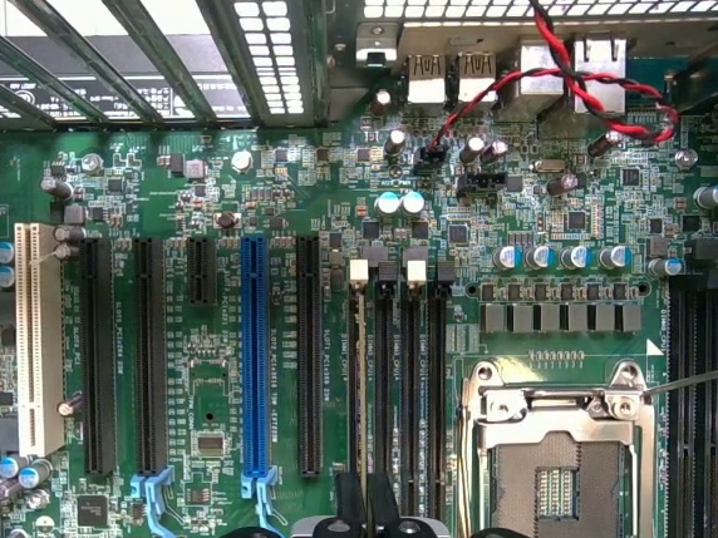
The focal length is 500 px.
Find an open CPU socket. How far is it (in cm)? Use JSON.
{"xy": [560, 478], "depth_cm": 19.1}
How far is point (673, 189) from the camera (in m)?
0.191
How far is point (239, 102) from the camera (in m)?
0.184
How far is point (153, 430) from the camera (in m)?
0.191
